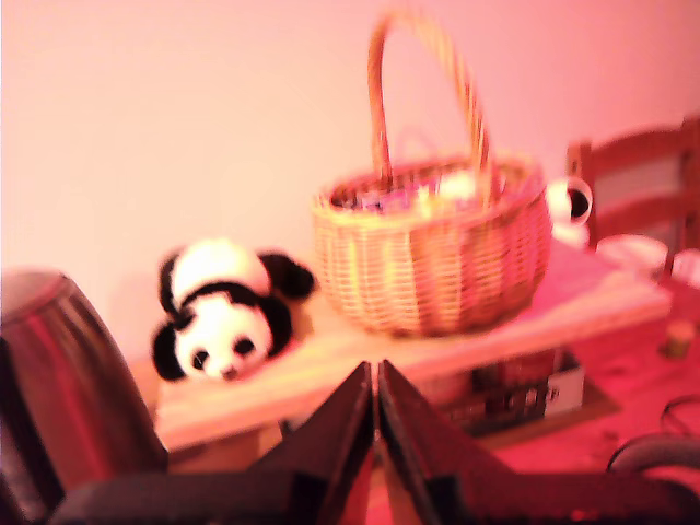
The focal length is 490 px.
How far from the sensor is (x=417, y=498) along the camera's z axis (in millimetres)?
80

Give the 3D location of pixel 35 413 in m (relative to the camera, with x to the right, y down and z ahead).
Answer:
(-0.253, 0.110, 0.385)

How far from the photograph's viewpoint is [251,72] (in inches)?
24.55

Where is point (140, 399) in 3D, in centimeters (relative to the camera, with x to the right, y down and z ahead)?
(-22.3, 12.8, 50.0)

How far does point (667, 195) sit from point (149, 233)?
99.2 centimetres

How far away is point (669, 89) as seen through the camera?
3.150 feet

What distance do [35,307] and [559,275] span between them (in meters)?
0.473

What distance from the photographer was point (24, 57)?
1.715 ft

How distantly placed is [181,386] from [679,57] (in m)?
1.051

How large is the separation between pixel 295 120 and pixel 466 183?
1.004 feet

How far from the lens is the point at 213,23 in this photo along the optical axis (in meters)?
0.587

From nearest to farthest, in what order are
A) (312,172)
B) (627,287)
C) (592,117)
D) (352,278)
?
(352,278)
(627,287)
(312,172)
(592,117)

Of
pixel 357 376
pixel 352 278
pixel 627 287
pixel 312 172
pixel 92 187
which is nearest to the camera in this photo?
pixel 357 376

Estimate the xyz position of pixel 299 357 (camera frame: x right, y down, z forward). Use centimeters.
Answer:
(-5.4, 7.2, 42.0)

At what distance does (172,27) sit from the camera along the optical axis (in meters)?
0.570

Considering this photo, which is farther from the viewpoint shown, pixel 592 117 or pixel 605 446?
pixel 592 117

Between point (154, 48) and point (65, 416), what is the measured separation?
409 millimetres

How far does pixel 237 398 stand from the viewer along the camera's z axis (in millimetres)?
378

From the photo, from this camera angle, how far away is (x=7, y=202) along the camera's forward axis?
0.566m

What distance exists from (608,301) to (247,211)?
46.2cm

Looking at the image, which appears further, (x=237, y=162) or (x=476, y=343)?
(x=237, y=162)

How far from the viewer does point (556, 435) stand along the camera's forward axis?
0.496 meters
